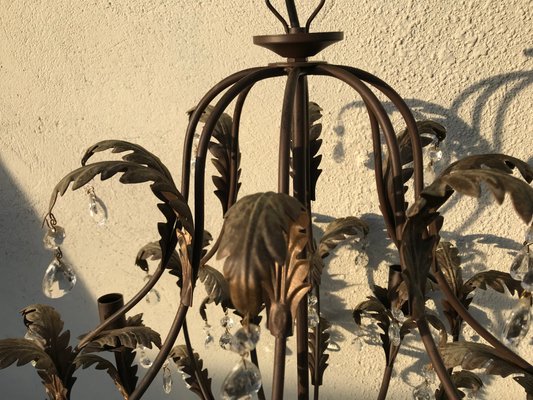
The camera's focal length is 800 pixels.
depth to the crystal pendant @ <517, 324>	31.1 inches.
real length of the crystal pendant @ <517, 324>	2.0 inches.
gripper opening for the faceted glass prism @ <58, 279>	1.3 inches.
the faceted glass prism @ <58, 279> z-depth	33.3 inches.
